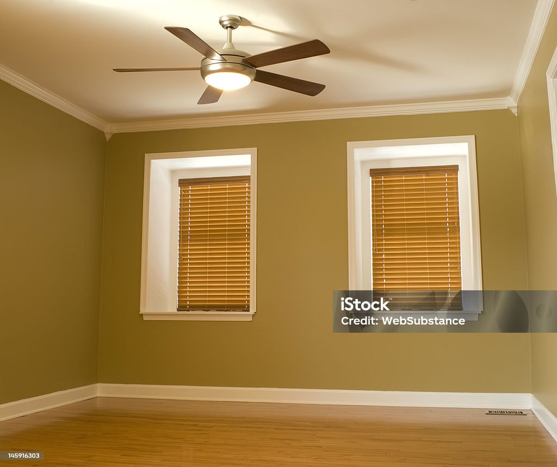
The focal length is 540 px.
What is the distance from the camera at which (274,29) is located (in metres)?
3.56

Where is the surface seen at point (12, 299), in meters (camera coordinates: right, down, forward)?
(-2.08, 0.52, 4.20)

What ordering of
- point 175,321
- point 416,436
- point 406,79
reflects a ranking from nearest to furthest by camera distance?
point 416,436 < point 406,79 < point 175,321

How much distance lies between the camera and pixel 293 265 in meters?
4.99

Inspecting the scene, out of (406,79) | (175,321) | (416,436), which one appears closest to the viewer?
(416,436)

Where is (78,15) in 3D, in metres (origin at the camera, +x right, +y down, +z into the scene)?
(-1.26, -1.37, 3.38)

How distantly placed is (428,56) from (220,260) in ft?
9.26

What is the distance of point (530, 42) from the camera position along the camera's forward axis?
12.0 ft

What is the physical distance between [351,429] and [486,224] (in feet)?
6.94

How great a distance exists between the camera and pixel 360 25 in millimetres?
3516

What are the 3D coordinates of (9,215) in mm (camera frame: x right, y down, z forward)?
(-2099, -144, 4195)

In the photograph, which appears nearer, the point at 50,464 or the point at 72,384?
the point at 50,464

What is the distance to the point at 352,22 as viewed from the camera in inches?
137

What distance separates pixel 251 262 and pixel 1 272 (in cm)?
209

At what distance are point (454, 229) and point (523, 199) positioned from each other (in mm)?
700

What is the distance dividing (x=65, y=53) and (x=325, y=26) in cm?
189

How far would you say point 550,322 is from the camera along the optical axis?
3754mm

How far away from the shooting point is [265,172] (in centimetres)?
516

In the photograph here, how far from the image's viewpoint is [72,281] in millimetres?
4914

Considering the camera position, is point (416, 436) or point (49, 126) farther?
point (49, 126)

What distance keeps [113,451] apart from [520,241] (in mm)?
3579

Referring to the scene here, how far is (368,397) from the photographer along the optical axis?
471 cm

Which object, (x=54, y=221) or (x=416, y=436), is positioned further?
(x=54, y=221)
